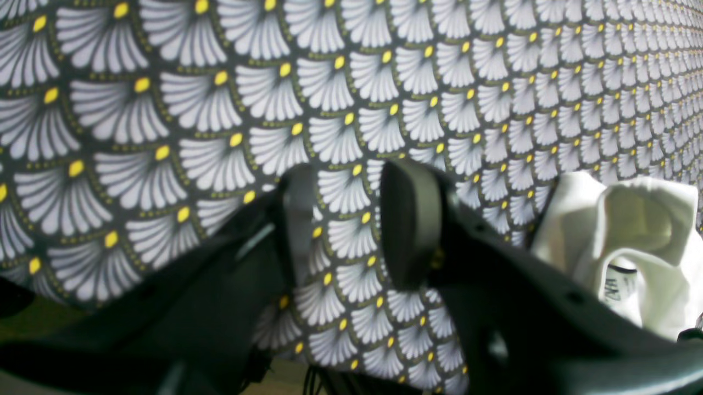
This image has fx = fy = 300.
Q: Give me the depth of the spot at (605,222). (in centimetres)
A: about 20.7 centimetres
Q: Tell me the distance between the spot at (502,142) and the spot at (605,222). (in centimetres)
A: about 9.4 centimetres
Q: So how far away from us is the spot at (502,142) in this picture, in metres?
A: about 0.199 metres
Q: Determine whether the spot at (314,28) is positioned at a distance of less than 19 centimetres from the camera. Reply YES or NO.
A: YES
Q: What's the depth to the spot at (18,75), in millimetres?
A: about 99 millimetres
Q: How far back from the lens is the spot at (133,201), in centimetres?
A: about 11.8 centimetres
